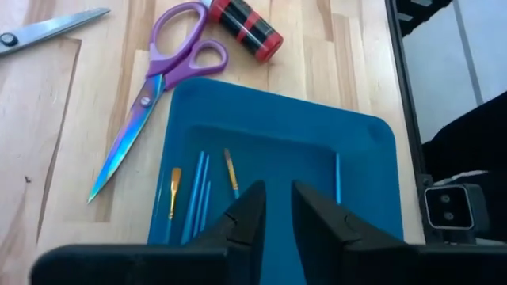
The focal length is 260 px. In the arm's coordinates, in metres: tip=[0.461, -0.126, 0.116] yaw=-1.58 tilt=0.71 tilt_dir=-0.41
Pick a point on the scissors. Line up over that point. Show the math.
Scissors: at (171, 68)
Spot straight below the gripper: (221, 206)
Error right in the image ≈ -0.053 m
Error up in the image ≈ 0.122 m
Image right, in the arm's axes = (cos(yaw), sin(yaw)) = (cos(-1.58), sin(-1.58)) = (-0.009, -1.000)
Image up, in the arm's axes = (-sin(yaw), cos(yaw)) = (1.000, -0.009)
Move = error right × image right + error up × image up = -0.053 × (-0.009, -1.000) + 0.122 × (1.000, -0.009) = (0.122, 0.052) m
Target = tip + move = (0.461, -0.126) + (0.122, 0.052) = (0.583, -0.074) m
Distance to move = √(0.122² + 0.052²) = 0.133 m
Already lined up (within 0.02 m)? 0.133 ≥ 0.02, so no
